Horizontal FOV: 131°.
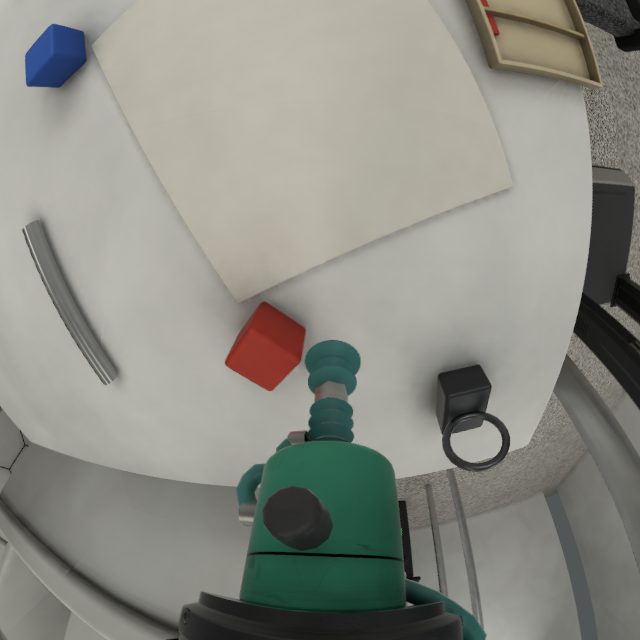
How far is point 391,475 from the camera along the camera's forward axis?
66mm

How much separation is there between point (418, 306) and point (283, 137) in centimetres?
12.3

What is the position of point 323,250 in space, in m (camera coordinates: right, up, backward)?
(0.002, 0.037, -0.147)

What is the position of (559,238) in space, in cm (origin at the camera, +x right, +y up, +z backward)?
(15.8, 5.4, -13.1)

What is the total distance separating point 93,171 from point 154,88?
0.070 metres

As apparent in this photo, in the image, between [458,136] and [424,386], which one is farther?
[424,386]

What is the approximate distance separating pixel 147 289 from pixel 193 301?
0.123 feet

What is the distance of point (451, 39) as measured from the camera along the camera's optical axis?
78mm

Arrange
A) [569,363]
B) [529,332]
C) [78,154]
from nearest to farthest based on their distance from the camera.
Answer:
[78,154] < [529,332] < [569,363]

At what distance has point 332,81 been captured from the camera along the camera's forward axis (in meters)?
0.100

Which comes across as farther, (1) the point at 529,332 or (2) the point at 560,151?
(1) the point at 529,332

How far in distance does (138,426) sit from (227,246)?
25.7cm

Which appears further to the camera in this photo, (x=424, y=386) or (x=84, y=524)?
(x=84, y=524)

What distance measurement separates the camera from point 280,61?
0.308 feet

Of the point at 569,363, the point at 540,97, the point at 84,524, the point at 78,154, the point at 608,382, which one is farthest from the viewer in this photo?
the point at 608,382

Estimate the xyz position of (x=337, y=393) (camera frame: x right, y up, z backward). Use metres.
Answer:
(0.006, -0.027, -0.100)

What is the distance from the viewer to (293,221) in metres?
0.139

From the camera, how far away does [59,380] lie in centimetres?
24.1

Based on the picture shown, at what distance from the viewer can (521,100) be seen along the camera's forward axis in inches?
3.61

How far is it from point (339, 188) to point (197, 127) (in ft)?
0.274

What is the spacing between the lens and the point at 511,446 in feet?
0.818

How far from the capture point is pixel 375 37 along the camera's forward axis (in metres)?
0.084

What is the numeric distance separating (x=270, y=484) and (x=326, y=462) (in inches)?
0.62
